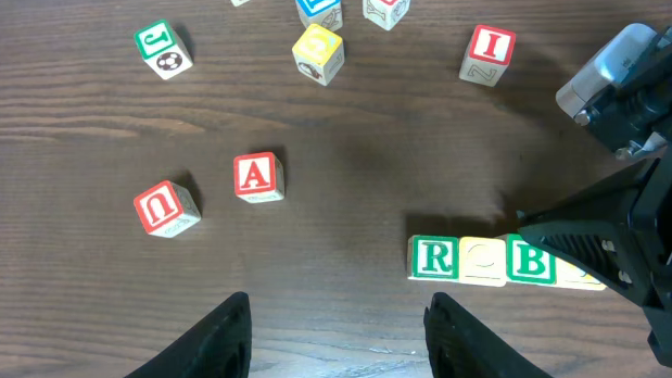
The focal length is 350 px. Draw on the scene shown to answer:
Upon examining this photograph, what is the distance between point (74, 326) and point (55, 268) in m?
0.05

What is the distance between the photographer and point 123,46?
0.33 metres

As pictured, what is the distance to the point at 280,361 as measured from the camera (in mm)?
254

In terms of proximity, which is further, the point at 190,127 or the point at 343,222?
the point at 190,127

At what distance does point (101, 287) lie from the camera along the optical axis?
0.28 metres

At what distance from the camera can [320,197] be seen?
0.28 m

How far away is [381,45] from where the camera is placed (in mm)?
305

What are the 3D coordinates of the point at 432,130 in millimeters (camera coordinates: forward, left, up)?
(284, -78, 47)

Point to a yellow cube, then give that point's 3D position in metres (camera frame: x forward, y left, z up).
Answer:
(318,52), at (0.273, 0.013, 0.106)

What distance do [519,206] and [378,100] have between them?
0.14 m

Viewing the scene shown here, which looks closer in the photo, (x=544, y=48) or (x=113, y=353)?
(x=113, y=353)

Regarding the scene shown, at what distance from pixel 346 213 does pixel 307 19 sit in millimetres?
161

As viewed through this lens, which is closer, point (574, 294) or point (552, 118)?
point (574, 294)

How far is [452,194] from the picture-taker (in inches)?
10.66

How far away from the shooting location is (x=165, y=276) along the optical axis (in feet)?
0.90

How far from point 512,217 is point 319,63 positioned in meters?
0.19

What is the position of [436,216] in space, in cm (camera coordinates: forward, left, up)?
(26.8, -7.7, -2.1)

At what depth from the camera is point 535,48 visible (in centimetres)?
29.3
